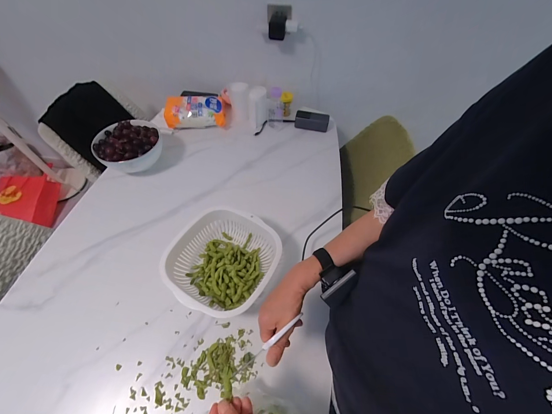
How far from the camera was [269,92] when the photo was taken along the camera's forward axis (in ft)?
3.01

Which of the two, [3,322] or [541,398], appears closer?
[541,398]

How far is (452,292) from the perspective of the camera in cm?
21.1

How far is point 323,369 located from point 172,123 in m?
0.92

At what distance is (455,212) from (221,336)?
0.51 meters

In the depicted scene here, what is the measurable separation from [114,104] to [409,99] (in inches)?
52.44

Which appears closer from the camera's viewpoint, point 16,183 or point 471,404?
point 471,404

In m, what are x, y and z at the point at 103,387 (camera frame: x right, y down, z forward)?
(-0.343, 0.359, 0.485)

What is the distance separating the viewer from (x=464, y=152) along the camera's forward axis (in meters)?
0.25

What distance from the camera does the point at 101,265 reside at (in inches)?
23.91

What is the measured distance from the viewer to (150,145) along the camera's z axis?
75.7 cm

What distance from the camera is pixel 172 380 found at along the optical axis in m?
0.49

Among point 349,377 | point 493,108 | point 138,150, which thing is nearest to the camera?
point 493,108

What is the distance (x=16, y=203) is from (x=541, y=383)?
2.09 meters

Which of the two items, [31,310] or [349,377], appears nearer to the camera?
[349,377]

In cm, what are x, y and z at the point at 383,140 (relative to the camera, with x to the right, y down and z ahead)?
(39.4, -24.4, 89.1)

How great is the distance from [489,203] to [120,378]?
0.67 m

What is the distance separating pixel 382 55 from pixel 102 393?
1450 mm

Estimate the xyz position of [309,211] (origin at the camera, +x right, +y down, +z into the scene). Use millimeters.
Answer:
(104, 13, 757)

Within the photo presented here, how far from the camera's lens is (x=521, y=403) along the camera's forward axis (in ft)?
0.53

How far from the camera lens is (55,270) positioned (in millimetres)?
610

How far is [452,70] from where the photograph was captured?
2.646ft

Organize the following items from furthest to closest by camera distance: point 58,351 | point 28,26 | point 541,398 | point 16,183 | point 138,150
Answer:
point 16,183 > point 28,26 > point 138,150 > point 58,351 > point 541,398
